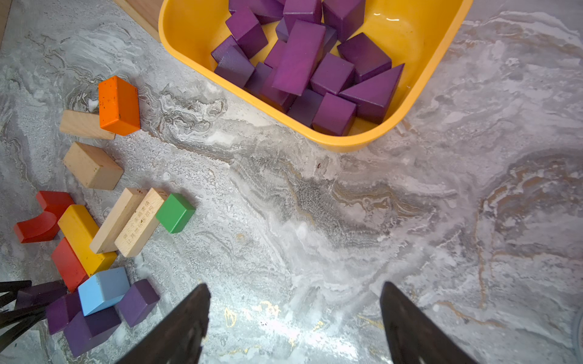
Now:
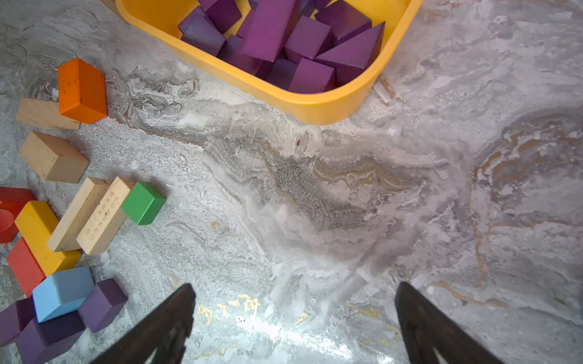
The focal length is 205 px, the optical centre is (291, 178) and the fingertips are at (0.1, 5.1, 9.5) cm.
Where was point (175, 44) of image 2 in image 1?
[209, 76]
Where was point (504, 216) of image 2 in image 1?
[506, 245]
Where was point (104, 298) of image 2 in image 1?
[140, 297]
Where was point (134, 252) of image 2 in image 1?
[166, 256]
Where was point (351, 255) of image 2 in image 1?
[365, 272]
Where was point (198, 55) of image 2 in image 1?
[229, 88]
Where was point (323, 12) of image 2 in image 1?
[346, 46]
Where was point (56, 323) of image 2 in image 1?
[98, 316]
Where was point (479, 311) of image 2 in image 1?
[479, 329]
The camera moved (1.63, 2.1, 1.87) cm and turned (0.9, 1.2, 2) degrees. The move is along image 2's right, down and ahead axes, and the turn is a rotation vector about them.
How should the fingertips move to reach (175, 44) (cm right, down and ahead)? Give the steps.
In image 1: (209, 76)
Lens distortion: small
Corrected for the turn = (209, 76) rotated by (-0.9, -1.2, -2) degrees = (201, 82)
Parallax in y = 82 - 44 = 38 px
Pixels from centre = 82 - 178 = -96 px
Depth = (focal length × move down - pixels from centre × move ahead) / parallax = (205 × 2.1 - (-96) × 1.87) / 38 = (430.5 - (-179.52)) / 38 = 610.02 / 38 = 16.1 cm
Right of the camera ≈ -9.1 cm
Down from the camera ≈ -9.8 cm
Offset = (right, down, depth) - fingertips = (-9.1, -9.8, 16.1) - (0.1, 5.1, 9.5) = (-9.2, -14.9, 6.6) cm
Between the fingers? no
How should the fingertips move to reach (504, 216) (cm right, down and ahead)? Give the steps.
In image 1: (506, 245)
Lens distortion: small, but non-square pixels can throw off triangulation
Depth by eye ≈ 14.6 cm
Right of the camera ≈ 15.2 cm
Down from the camera ≈ 2.5 cm
Offset = (right, down, depth) - fingertips = (15.2, 2.5, 14.6) - (0.1, 5.1, 9.5) = (15.1, -2.6, 5.1) cm
Between the fingers? no
